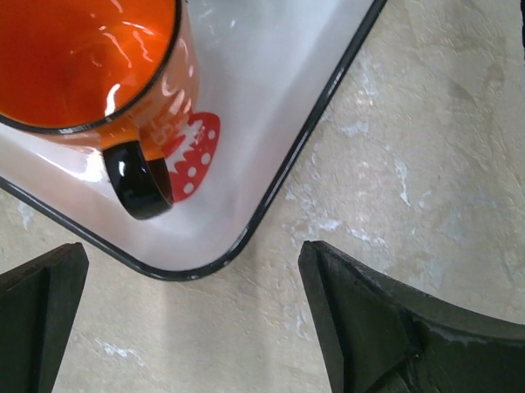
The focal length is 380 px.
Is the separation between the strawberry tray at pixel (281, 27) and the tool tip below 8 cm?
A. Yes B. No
B
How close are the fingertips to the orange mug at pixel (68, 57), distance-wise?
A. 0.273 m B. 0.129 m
B
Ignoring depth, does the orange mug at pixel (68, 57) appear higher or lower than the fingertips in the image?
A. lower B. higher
B
